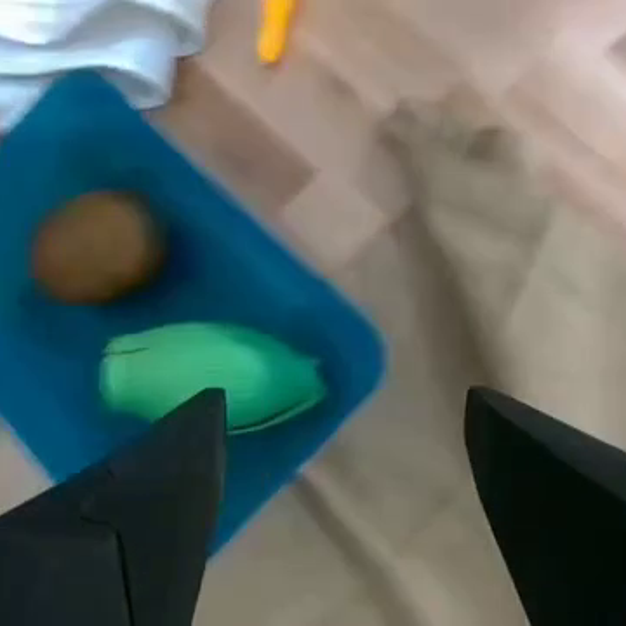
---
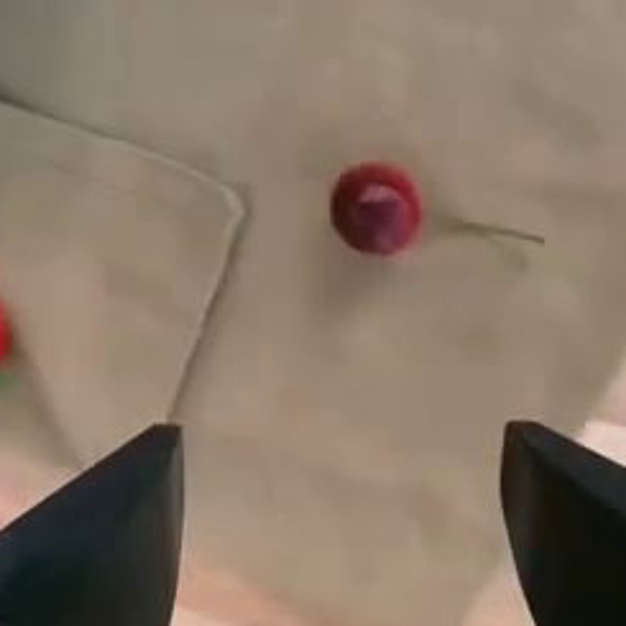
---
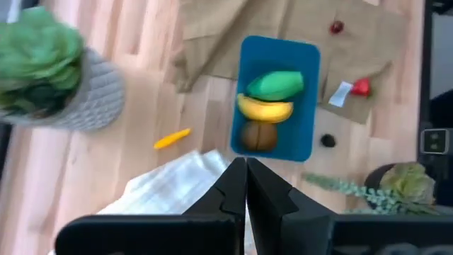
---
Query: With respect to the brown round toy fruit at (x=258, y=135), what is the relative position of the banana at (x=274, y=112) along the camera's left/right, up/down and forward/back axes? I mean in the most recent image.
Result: right 2.8 cm, up 3.8 cm, forward 1.6 cm
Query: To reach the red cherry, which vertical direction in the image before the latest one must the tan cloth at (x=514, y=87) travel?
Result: down
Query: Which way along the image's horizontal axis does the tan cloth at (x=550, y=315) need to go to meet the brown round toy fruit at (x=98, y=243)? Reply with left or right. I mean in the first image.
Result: left
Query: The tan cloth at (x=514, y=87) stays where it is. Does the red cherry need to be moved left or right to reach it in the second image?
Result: right
